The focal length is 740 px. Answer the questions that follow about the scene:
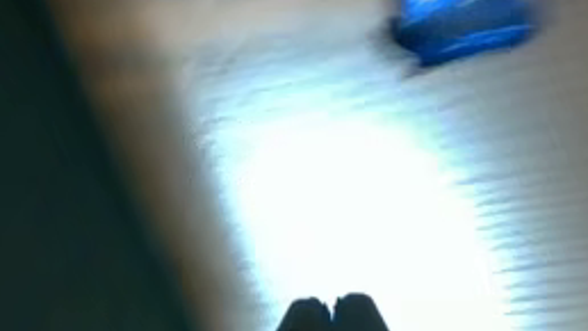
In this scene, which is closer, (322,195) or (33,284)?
(33,284)

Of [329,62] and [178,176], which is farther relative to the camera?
[178,176]

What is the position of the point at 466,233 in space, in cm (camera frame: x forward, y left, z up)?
(21.3, -4.9, -1.9)

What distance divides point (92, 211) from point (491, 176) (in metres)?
0.11

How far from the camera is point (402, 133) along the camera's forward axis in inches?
7.93

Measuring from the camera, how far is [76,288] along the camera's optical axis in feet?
0.66

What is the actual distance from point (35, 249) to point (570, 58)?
0.14 metres

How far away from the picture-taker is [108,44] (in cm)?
20.3

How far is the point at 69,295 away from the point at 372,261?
85 millimetres

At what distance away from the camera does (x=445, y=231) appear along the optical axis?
0.21 m

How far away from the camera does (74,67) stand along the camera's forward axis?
0.21 metres

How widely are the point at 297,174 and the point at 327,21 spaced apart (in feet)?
0.15

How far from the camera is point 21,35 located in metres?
0.20

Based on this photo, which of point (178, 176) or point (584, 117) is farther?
point (178, 176)

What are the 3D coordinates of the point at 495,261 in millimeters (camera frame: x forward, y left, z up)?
(215, -58, -27)

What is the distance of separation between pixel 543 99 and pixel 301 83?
64mm

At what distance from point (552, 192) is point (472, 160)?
0.02 metres

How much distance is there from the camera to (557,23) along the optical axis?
0.18m

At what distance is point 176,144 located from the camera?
21.5 cm

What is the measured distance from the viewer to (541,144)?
0.20 m

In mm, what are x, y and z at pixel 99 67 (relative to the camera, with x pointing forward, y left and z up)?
(207, 54, 28)
